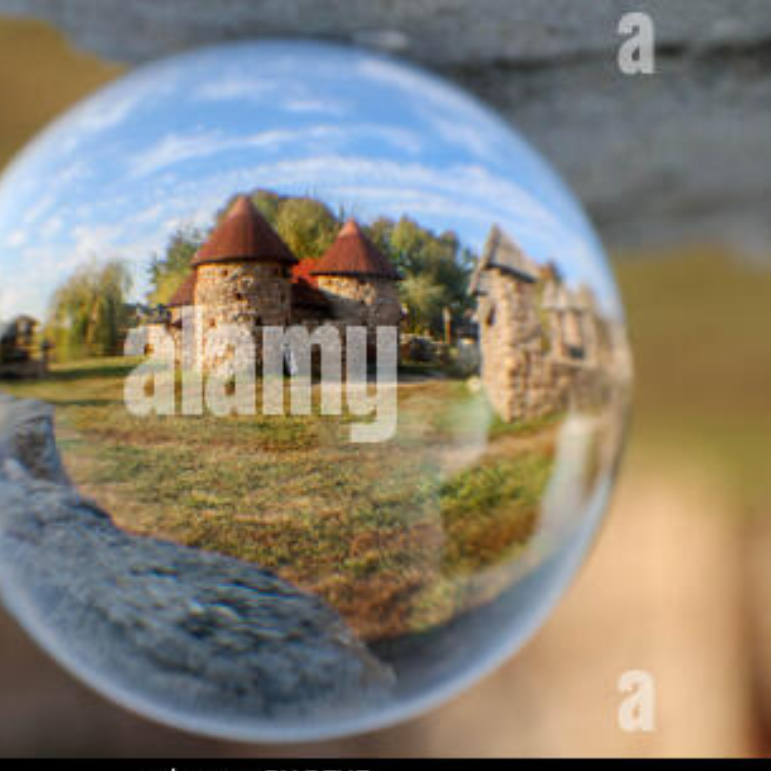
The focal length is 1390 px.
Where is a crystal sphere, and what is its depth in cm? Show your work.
Location: (281, 390)
Endpoints: (271, 739), (286, 46)
Apparent size = √((286 − 271)² + (739 − 46)²) = 693 px
Actual size ≈ 8.0 cm
Distance = focal length × actual size ÷ apparent size = 1390 × 8.0 ÷ 693 = 16.0 cm
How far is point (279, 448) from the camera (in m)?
0.154
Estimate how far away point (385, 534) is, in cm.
15.8
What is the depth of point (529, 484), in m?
0.165
